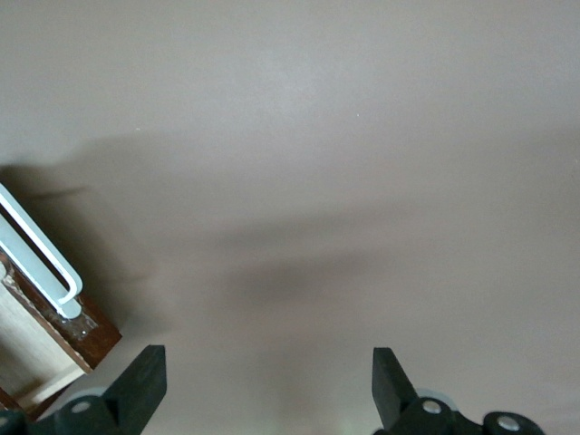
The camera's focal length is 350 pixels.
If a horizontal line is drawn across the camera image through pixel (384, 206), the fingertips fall below it.
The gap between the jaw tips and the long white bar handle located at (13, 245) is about 422 millimeters.
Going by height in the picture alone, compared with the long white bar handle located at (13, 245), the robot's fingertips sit lower.
